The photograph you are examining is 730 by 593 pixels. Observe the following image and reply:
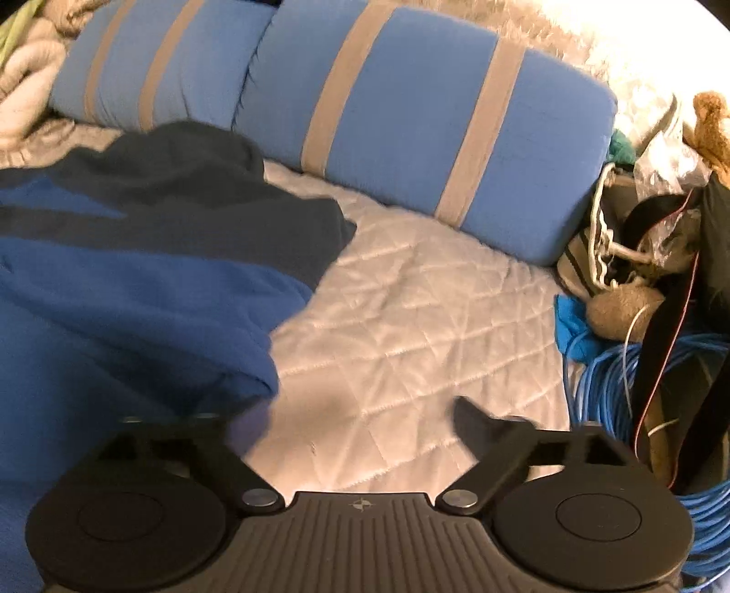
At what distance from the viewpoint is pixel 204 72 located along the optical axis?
17.54 inches

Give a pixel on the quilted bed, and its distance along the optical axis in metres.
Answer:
(410, 310), 0.328 metres

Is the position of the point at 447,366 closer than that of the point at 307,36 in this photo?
Yes

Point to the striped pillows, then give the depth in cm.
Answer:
(410, 105), 41.2 cm

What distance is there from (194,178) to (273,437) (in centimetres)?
29.8

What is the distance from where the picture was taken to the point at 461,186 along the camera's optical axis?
17.48 inches

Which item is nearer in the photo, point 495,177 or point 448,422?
point 448,422

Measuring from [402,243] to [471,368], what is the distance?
17.9 cm

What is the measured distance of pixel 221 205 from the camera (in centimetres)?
32.2

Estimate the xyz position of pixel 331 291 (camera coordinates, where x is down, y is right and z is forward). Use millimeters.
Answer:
(-25, -32, 326)

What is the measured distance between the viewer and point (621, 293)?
34.6 centimetres

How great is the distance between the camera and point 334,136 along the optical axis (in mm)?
457

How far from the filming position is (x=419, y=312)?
1.081 ft

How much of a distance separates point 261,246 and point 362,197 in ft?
0.82

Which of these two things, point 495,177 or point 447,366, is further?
point 495,177

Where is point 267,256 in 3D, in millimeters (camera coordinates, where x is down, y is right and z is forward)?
(-51, -81, 276)

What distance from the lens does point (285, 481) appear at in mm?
190

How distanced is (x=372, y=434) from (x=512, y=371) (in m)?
0.16

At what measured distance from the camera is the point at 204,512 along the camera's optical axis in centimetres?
5.0
